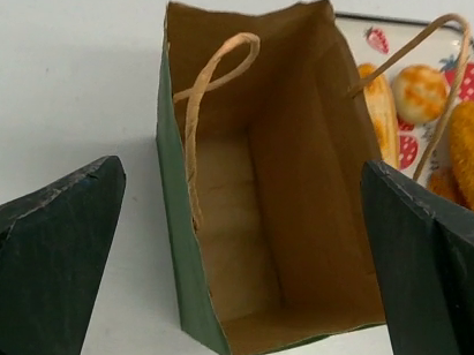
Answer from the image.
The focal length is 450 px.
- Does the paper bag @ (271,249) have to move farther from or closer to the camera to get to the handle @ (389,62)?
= closer
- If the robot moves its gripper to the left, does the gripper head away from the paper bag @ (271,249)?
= Yes.
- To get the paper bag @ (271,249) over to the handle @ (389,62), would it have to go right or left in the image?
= right
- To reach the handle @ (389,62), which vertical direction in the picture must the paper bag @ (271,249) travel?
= up
